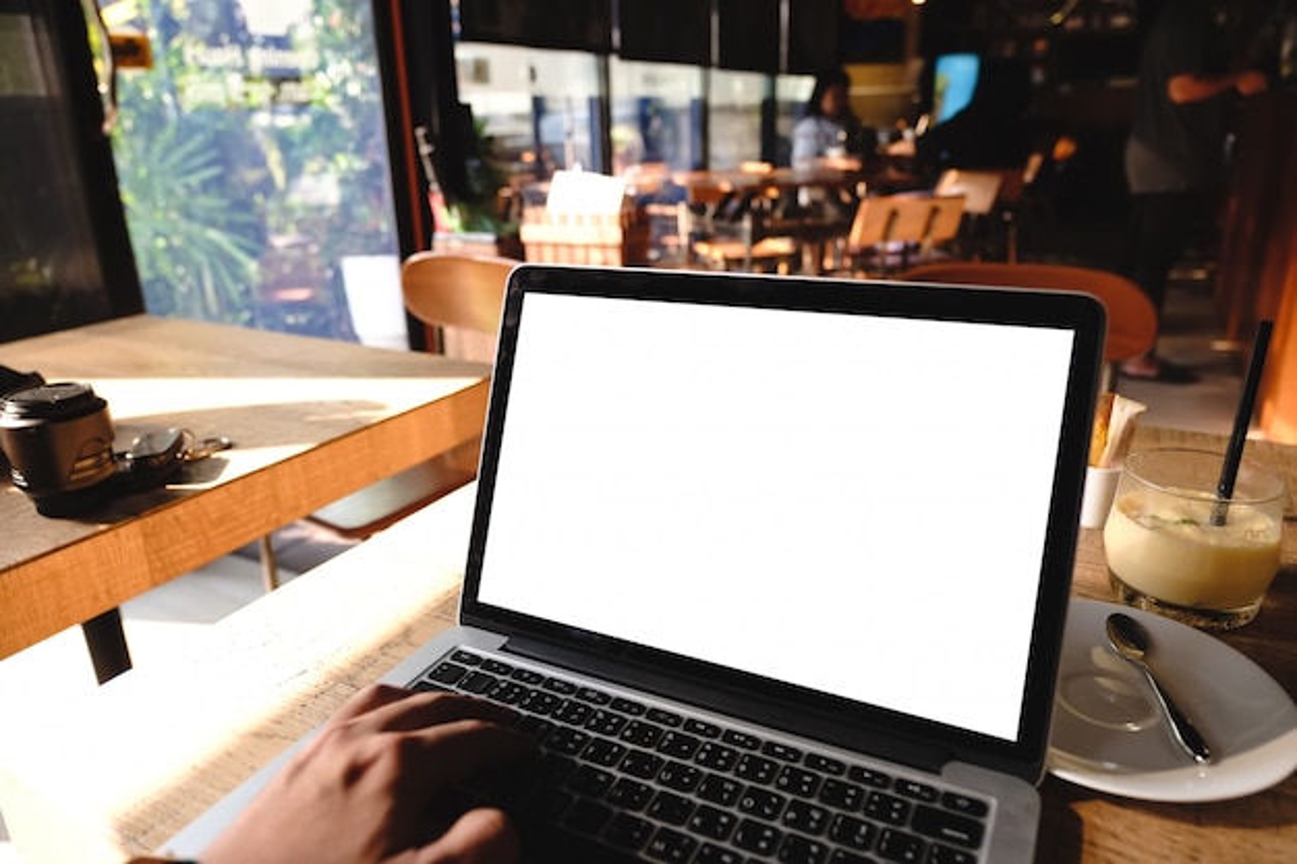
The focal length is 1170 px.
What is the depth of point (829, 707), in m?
0.56
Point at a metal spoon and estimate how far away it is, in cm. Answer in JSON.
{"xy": [1134, 653], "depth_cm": 61.5}
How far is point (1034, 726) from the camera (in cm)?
52.5
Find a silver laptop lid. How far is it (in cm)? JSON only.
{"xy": [792, 496], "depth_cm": 59.5}
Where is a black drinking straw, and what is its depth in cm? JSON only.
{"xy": [1242, 423], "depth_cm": 65.6}
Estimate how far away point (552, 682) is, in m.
0.61
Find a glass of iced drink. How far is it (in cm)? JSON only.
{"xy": [1194, 537], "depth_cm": 66.8}
